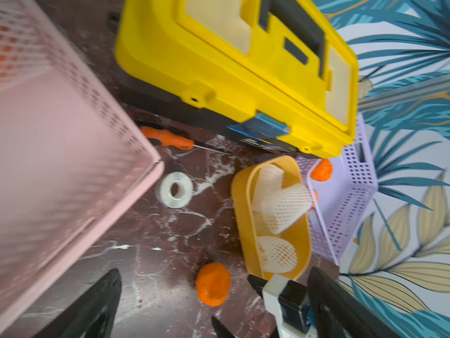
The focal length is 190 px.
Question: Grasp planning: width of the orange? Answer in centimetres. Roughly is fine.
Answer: Roughly 6cm.

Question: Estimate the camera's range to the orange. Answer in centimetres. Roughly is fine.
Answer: Roughly 32cm.

